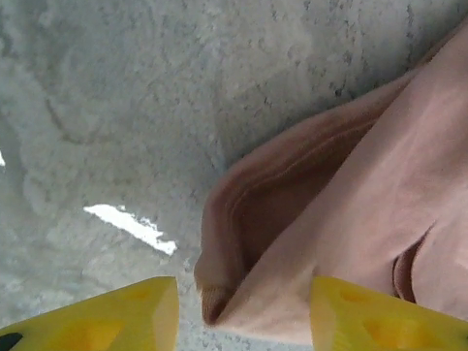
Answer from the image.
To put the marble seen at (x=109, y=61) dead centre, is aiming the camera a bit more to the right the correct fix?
no

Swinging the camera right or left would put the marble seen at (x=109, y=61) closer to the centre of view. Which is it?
left

